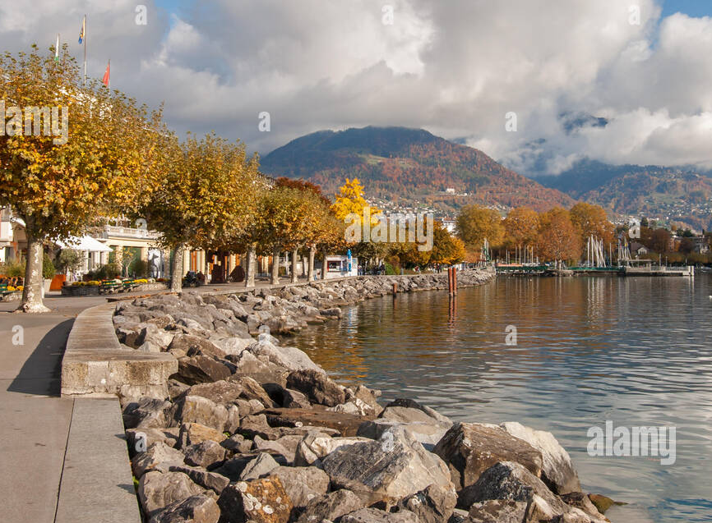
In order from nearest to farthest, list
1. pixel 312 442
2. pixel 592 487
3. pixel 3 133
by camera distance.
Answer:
pixel 312 442 → pixel 592 487 → pixel 3 133

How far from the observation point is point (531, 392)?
75.4 ft

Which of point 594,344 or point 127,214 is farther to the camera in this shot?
point 127,214

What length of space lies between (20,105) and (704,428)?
25628 mm

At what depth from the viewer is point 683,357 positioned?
31568mm

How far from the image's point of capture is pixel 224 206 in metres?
47.7

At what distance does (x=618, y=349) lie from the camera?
3476 centimetres

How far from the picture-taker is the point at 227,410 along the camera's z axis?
1354 cm

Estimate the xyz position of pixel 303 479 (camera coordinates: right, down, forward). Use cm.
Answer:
(-57, 238, 893)

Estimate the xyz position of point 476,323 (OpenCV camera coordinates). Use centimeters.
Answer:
(739, 378, 4962)

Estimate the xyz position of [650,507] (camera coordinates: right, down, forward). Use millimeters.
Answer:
(4465, 3738, 12144)

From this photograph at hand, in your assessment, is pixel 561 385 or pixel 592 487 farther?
pixel 561 385

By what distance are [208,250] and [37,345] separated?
55.4 meters

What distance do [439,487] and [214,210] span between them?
128 feet

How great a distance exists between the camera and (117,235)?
76.6m

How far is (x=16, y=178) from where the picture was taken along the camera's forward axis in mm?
30206

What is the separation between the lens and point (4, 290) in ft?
138

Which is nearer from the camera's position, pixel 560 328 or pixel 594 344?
pixel 594 344

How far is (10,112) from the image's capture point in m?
30.1

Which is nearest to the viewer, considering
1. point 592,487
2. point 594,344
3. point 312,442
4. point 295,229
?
point 312,442

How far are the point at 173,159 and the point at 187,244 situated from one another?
24.3ft

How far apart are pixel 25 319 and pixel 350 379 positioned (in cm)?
1155

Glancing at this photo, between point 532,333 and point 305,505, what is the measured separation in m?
35.2
